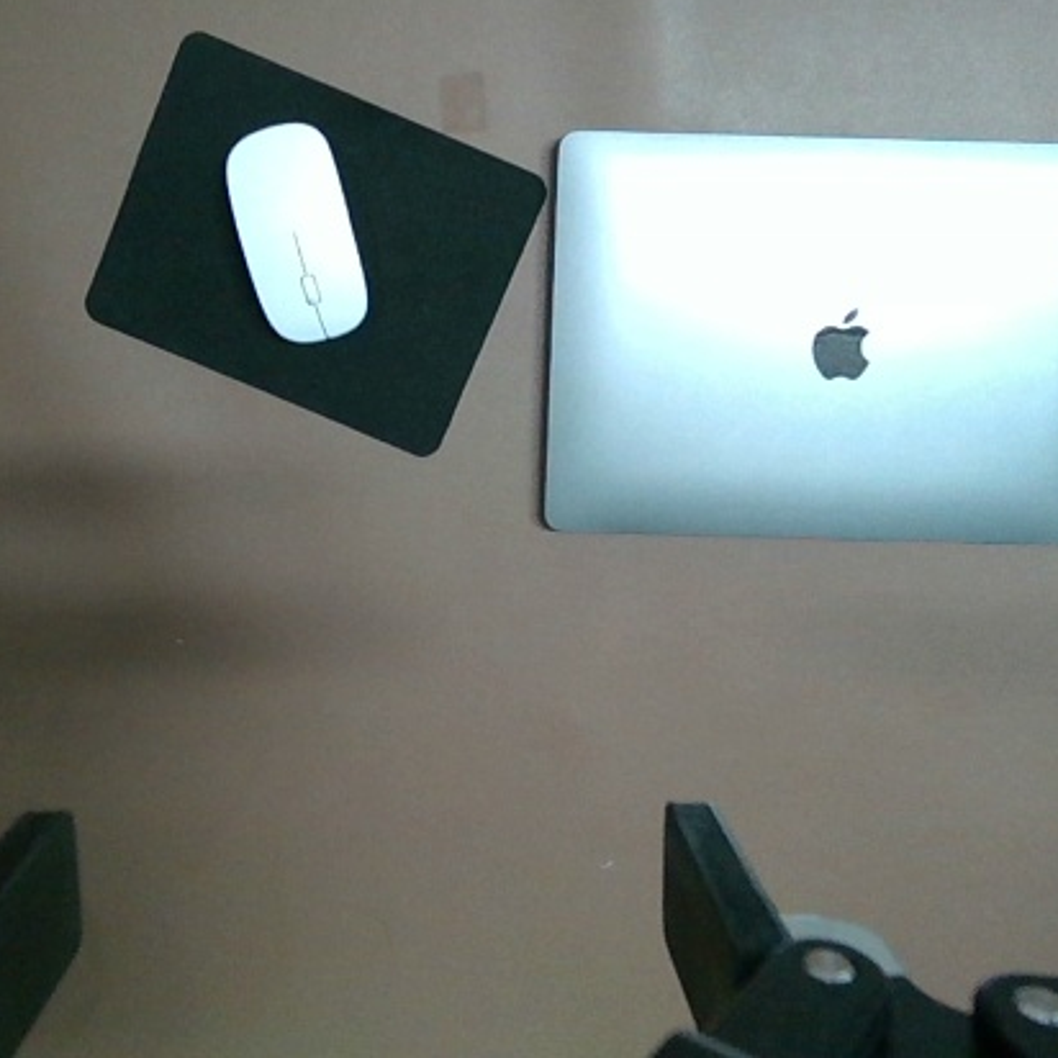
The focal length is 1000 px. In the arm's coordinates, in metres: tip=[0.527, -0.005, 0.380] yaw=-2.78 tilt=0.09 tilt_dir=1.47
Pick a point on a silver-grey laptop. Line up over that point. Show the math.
Silver-grey laptop: pixel (823, 337)
Spot straight below the gripper: (448, 451)
Offset right in the image ≈ 0.199 m
Offset up in the image ≈ 0.059 m
Image right, in the arm's axes = (cos(yaw), sin(yaw)) = (cos(-2.78), sin(-2.78)) = (-0.935, -0.354)
Image up, in the arm's axes = (-sin(yaw), cos(yaw)) = (0.354, -0.935)
Move = offset right × image right + offset up × image up = 0.199 × (-0.935, -0.354) + 0.059 × (0.354, -0.935) = (-0.165, -0.126) m
Goal = tip + move = (0.527, -0.005) + (-0.165, -0.126) = (0.362, -0.131) m
Distance to move = √((-0.165)² + (-0.126)²) = 0.208 m
Lined up before the move (within 0.02 m)? 0.208 ≥ 0.02, so no
